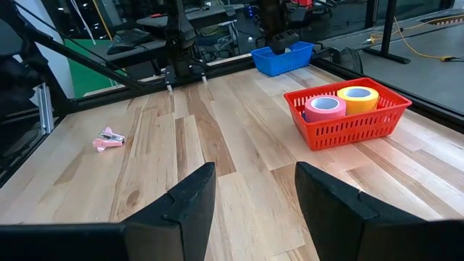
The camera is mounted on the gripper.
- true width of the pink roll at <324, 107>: 6 cm
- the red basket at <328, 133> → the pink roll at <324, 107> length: 5 cm
